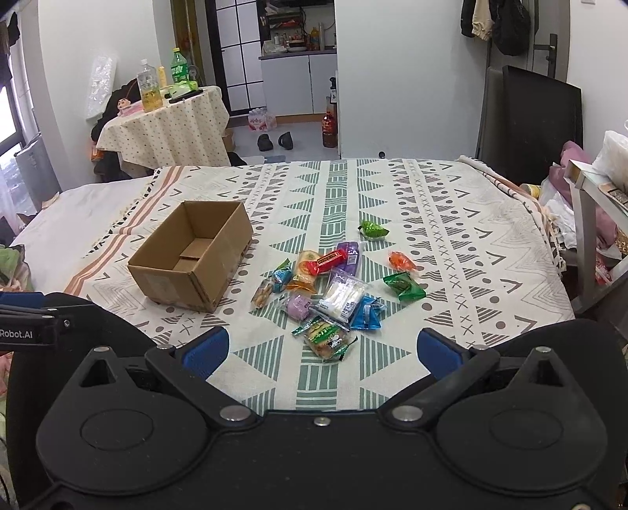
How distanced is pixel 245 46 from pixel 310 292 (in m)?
3.499

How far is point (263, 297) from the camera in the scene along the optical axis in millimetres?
474

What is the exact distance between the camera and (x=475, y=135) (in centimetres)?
164.5

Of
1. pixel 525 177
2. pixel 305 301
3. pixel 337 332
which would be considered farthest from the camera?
pixel 525 177

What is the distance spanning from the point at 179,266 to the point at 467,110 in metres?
1.846

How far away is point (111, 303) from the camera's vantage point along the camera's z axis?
1.608ft

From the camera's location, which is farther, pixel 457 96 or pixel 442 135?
pixel 442 135

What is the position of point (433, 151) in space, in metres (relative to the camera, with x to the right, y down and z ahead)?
(0.749, -0.714, 1.773)

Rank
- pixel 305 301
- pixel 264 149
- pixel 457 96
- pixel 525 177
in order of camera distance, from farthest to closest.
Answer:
pixel 264 149 > pixel 457 96 > pixel 525 177 > pixel 305 301

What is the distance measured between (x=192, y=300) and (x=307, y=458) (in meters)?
0.446

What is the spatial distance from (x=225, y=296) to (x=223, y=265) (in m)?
0.056

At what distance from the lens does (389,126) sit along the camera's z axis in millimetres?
1707

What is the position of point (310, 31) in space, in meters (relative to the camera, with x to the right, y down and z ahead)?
(-0.127, -2.528, 2.554)

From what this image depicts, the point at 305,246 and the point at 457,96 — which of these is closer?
the point at 305,246

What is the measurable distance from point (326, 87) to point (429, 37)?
60.00 inches

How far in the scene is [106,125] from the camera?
0.963 meters

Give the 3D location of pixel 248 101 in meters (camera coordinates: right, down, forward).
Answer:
(-0.918, -1.961, 3.210)

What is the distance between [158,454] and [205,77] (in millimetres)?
3958

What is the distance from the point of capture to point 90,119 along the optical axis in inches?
51.71

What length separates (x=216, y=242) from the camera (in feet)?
1.505

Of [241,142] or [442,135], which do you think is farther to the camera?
[241,142]

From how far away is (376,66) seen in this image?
1445 mm

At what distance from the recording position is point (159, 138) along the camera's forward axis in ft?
3.169
